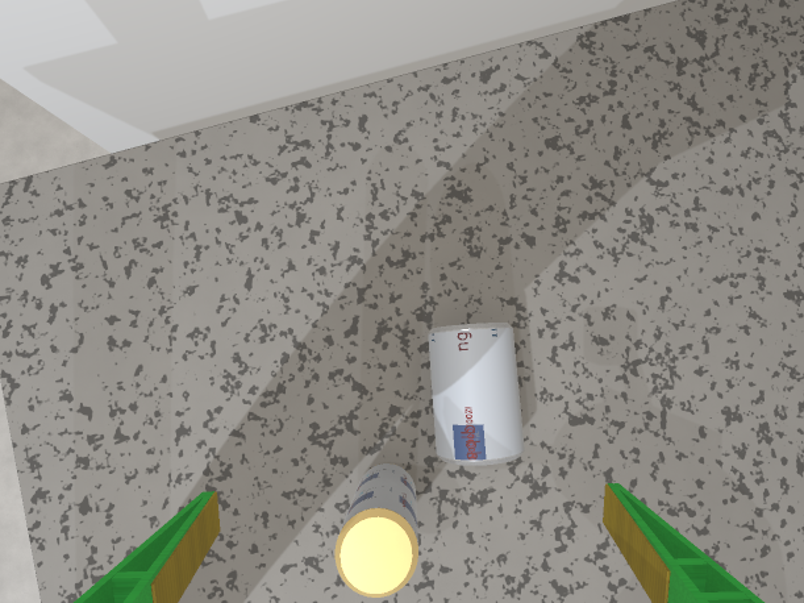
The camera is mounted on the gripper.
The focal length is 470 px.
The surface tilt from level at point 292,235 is 0°.
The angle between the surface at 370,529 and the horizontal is 0°.
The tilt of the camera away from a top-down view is 7°.
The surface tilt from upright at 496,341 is 63°.
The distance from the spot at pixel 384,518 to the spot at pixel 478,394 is 11.6 centimetres.
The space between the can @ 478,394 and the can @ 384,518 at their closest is 3.3 centimetres.
